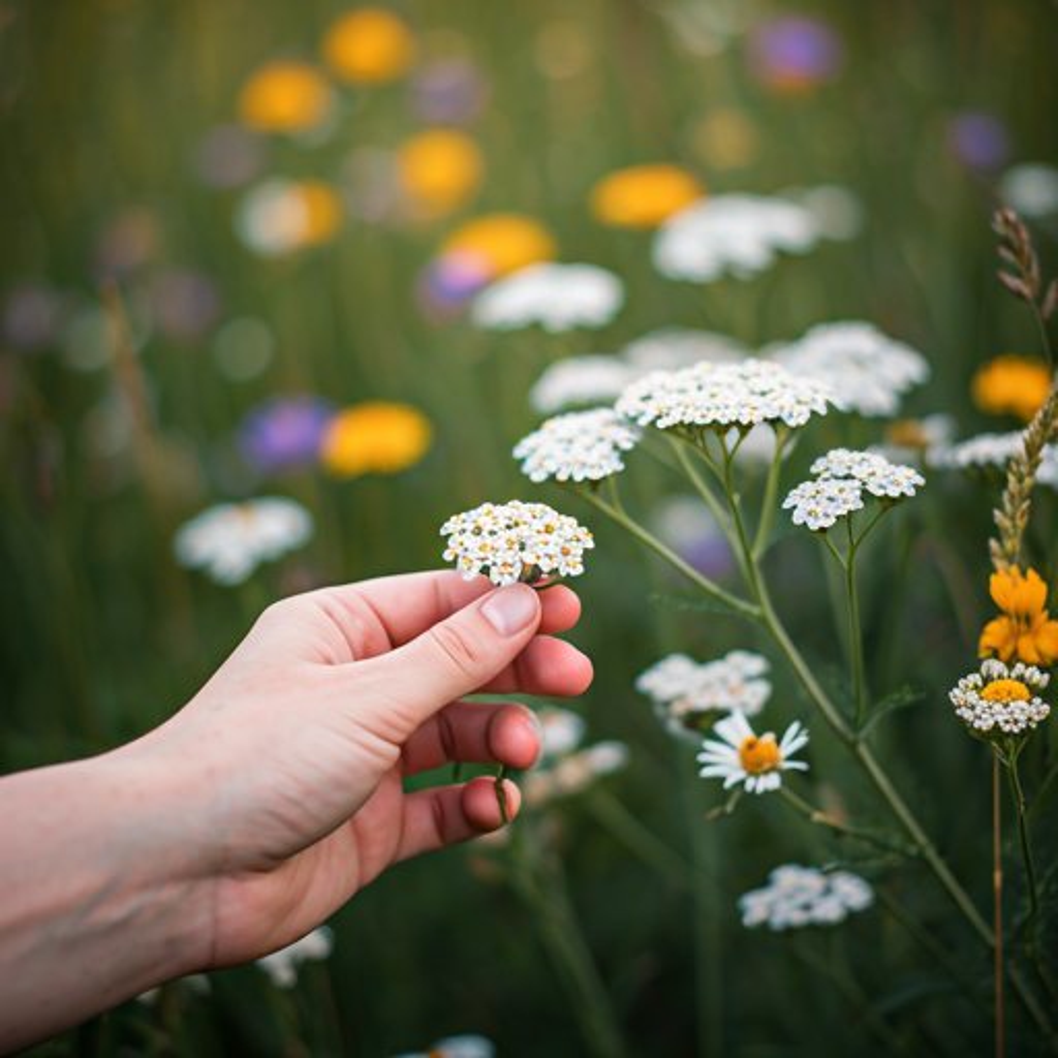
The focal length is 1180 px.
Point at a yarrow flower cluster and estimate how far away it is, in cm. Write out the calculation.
Pixel: (724, 395)
Endpoints: (616, 403), (829, 393)
Size in the image = sqrt((829 - 616)^2 + (403 - 393)^2) = 213 px
True size: about 6.7 cm
Depth = focal length * true size / size in the image = 1180 * 6.7 / 213 = 37.1 cm
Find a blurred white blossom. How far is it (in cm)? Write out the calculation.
Pixel: (732, 236)
Endpoints: (654, 253), (817, 222)
Size in the image = sqrt((817 - 654)^2 + (253 - 222)^2) = 166 px
True size: about 8.6 cm
Depth = focal length * true size / size in the image = 1180 * 8.6 / 166 = 61.1 cm
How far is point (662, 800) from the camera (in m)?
0.588
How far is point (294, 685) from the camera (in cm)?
36.2
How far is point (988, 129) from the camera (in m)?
0.841
